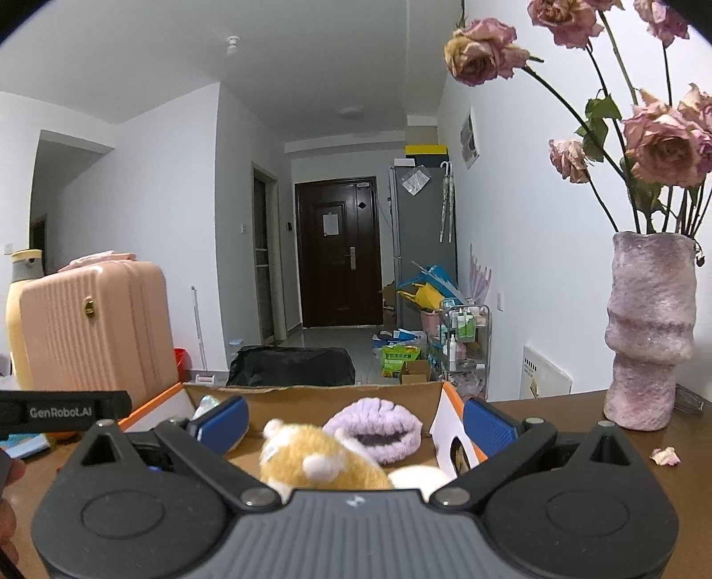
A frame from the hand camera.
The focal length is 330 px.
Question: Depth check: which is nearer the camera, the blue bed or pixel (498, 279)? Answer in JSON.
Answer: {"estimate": null}

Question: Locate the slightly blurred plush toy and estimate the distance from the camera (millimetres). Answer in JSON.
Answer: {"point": [321, 463], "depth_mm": 180}

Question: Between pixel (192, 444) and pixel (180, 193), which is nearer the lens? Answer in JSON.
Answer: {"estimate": "pixel (192, 444)"}

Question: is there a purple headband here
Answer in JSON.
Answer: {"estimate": true}

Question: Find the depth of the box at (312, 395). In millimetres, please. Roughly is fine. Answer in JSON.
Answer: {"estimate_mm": 368}

